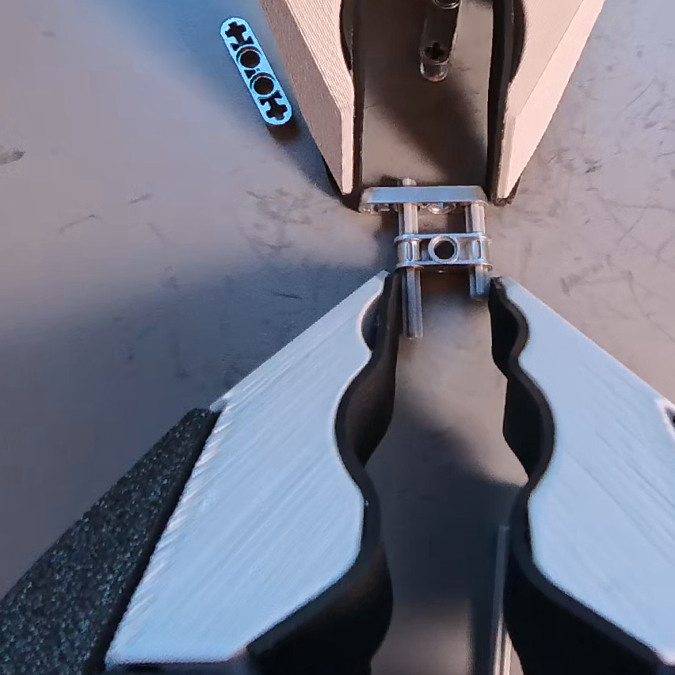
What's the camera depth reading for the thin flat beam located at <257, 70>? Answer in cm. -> 16.6 cm.
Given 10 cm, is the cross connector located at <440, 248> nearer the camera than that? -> No.
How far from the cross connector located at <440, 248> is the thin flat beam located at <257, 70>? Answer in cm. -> 6.4 cm.
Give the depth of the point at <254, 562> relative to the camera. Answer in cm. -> 7.5 cm.
